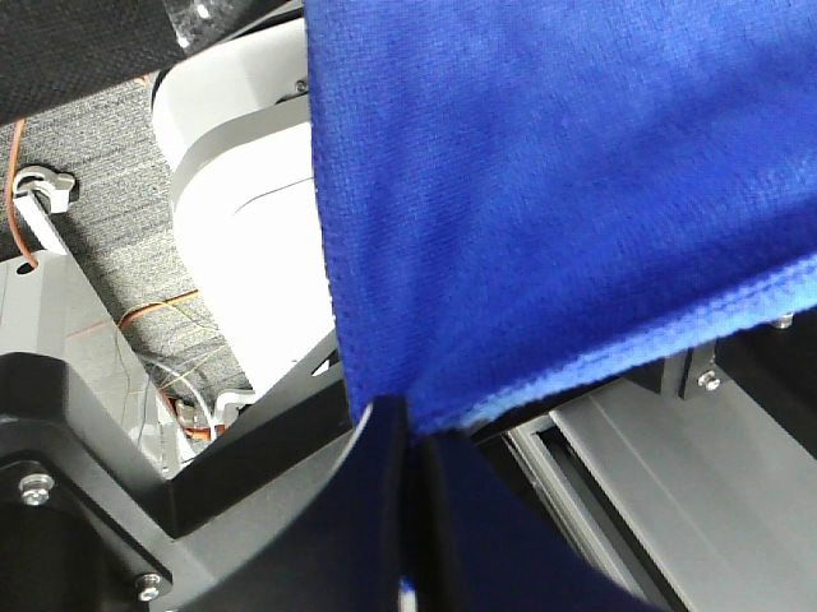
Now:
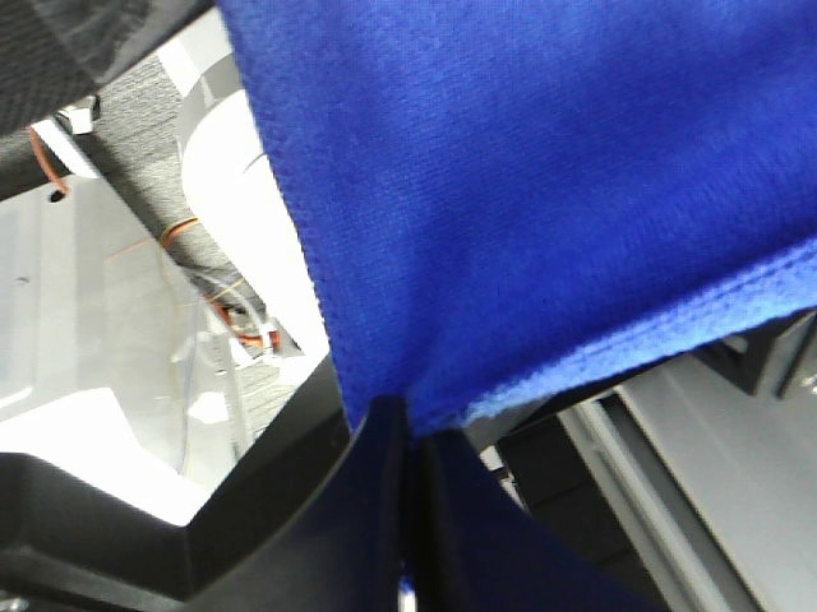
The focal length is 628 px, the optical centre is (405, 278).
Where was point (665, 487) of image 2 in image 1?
[597, 508]
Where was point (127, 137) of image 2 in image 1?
[99, 220]
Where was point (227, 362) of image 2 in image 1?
[172, 458]
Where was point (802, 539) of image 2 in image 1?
[712, 538]
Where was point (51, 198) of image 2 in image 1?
[19, 270]
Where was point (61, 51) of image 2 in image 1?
[168, 26]
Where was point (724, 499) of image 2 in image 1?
[645, 506]
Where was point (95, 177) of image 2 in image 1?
[65, 254]
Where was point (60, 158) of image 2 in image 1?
[34, 233]
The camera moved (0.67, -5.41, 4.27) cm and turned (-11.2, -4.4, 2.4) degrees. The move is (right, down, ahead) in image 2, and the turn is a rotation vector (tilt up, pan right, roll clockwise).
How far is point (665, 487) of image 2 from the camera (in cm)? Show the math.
In image 1: (597, 508)
Lens distortion: small
Without the rotation = (597, 508) rotated by (11.2, 4.4, -2.4) degrees = (647, 372)
Shift in y = 372 − 487 = -115 px
Pixels from centre = 372 − 278 = 94 px
Depth = (focal length × move down − pixels from centre × move ahead) / shift = (628 × (-5.41) − 94 × 4.27) / (-115) = (-3397.48 − 401.38) / (-115) = -3798.86 / (-115) = 33.0 cm
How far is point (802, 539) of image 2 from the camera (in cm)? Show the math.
In image 1: (712, 538)
Lens distortion: small
Without the rotation = (712, 538) rotated by (11.2, 4.4, -2.4) degrees = (762, 397)
Shift in y = 397 − 539 = -142 px
Pixels from centre = 397 − 278 = 119 px
Depth = (focal length × move down − pixels from centre × move ahead) / shift = (628 × (-5.41) − 119 × 4.27) / (-142) = (-3397.48 − 508.13) / (-142) = -3905.61 / (-142) = 27.5 cm
